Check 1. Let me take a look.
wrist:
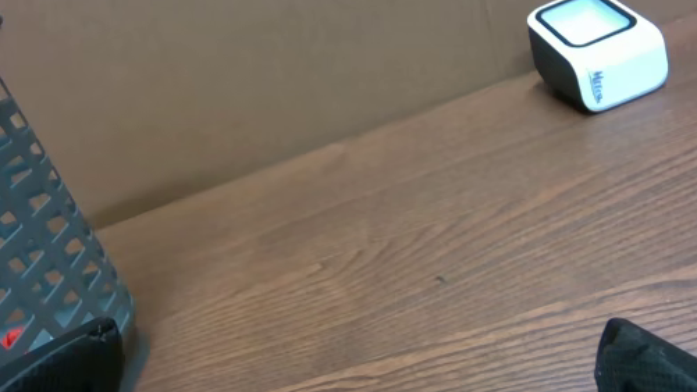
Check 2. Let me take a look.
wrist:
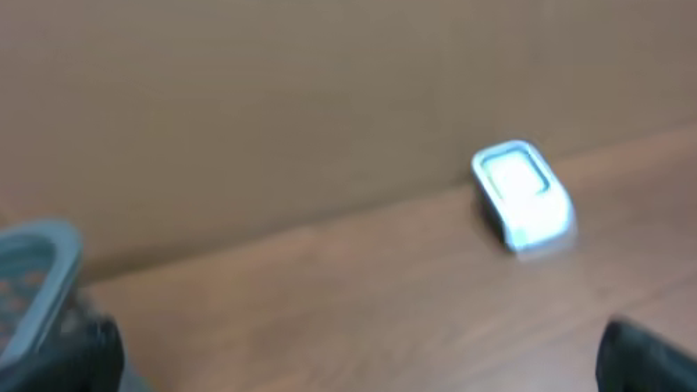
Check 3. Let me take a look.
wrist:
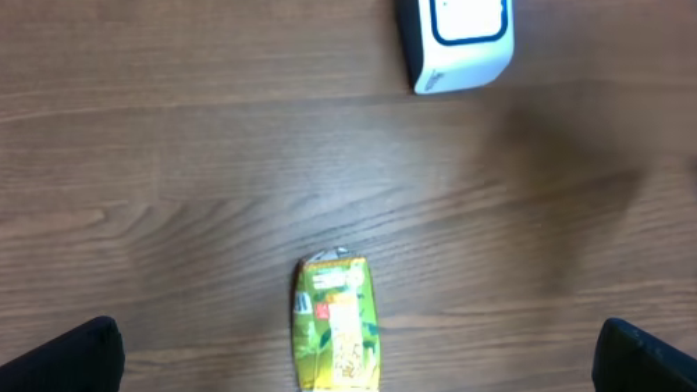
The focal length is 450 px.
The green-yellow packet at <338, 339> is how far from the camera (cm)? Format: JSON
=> {"answer_cm": 37.4}
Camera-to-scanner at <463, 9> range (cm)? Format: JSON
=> {"answer_cm": 38.5}
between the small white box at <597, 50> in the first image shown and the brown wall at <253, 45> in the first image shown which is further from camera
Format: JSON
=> {"answer": "brown wall"}
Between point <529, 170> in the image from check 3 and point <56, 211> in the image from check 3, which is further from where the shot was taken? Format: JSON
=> {"answer": "point <529, 170> in the image from check 3"}
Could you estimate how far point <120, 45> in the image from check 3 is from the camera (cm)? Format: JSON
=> {"answer_cm": 41.0}
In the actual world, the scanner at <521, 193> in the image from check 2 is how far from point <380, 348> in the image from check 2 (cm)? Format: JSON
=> {"answer_cm": 27.4}
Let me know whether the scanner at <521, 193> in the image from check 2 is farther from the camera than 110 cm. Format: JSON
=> {"answer": false}
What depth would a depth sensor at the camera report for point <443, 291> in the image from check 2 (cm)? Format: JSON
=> {"answer_cm": 60.4}
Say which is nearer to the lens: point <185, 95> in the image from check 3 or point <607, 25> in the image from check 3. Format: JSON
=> {"answer": "point <185, 95> in the image from check 3"}
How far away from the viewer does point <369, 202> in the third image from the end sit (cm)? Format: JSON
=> {"answer_cm": 47.1}
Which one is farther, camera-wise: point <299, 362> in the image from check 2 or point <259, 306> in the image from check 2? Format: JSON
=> {"answer": "point <259, 306> in the image from check 2"}
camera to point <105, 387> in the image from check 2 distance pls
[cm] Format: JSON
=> {"answer_cm": 9.1}
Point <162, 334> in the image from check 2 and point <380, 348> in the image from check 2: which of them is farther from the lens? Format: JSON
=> {"answer": "point <162, 334> in the image from check 2"}
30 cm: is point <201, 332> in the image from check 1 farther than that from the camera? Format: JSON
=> {"answer": true}
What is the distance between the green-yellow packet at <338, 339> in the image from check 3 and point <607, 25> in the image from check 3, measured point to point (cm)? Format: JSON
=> {"answer_cm": 44.6}
